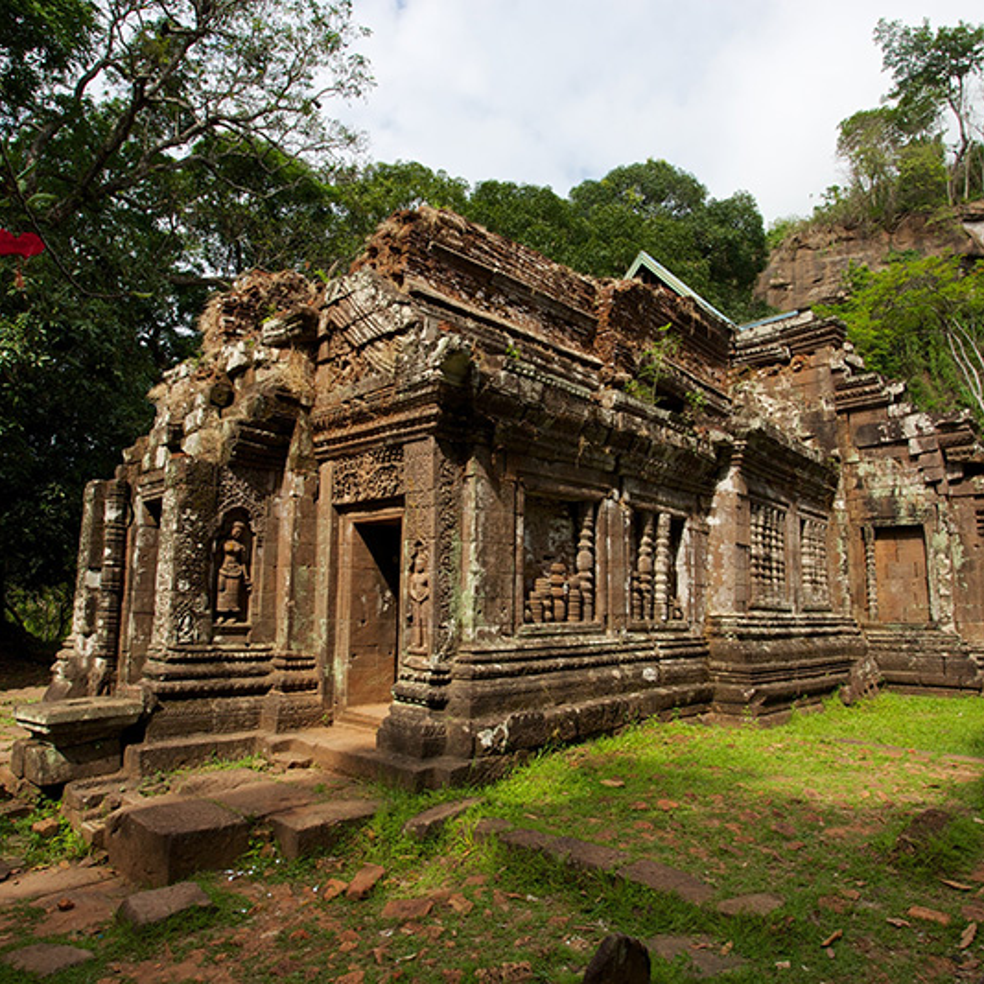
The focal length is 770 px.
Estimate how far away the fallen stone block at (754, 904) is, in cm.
352.5
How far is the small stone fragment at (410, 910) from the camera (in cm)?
391.9
